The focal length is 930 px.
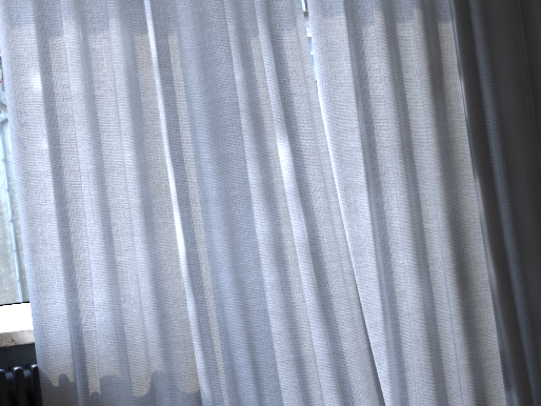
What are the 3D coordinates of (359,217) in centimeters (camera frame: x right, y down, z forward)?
(25, 4, 270)

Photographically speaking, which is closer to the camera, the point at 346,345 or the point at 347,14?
the point at 346,345

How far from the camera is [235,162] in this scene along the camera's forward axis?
2521 millimetres

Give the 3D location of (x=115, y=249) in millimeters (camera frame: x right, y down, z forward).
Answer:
(-400, 120, 2382)

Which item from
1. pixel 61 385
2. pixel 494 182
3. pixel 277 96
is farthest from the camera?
pixel 494 182

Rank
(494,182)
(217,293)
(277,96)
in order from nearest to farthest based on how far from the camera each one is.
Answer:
(217,293), (277,96), (494,182)

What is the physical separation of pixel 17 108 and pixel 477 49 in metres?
1.37

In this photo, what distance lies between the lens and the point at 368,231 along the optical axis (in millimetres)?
2713

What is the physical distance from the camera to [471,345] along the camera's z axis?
279 centimetres

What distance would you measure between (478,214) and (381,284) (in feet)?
1.22

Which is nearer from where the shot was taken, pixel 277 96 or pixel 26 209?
pixel 26 209

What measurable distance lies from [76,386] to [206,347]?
0.35m

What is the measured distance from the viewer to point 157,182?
244cm

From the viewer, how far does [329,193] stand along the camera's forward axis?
8.72ft

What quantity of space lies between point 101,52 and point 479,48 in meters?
1.15

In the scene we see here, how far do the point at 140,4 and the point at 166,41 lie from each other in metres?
0.12

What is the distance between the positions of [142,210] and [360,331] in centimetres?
70

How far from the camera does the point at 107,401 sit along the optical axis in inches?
93.1

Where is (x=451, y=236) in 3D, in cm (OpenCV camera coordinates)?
(53, 10, 282)

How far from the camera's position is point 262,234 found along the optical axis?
8.40ft

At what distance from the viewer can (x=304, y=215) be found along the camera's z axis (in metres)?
2.58

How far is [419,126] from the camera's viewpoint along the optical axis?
2779mm
